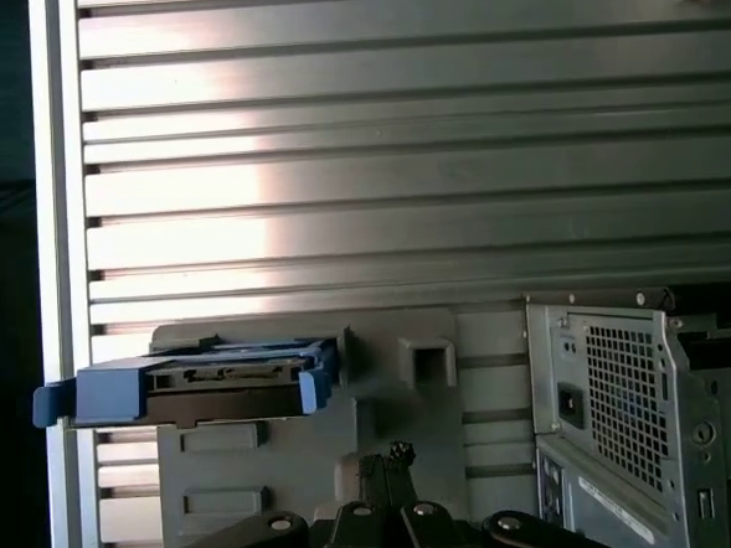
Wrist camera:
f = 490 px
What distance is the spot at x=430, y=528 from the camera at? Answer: 0.105 meters
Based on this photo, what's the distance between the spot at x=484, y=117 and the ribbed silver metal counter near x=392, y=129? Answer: 0.068 meters
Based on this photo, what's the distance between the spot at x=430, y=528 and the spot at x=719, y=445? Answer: 0.144 meters
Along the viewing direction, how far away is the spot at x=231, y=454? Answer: 0.337 meters
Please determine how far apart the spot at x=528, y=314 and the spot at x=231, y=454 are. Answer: 0.229 meters
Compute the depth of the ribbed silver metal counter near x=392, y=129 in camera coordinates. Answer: 0.360 meters
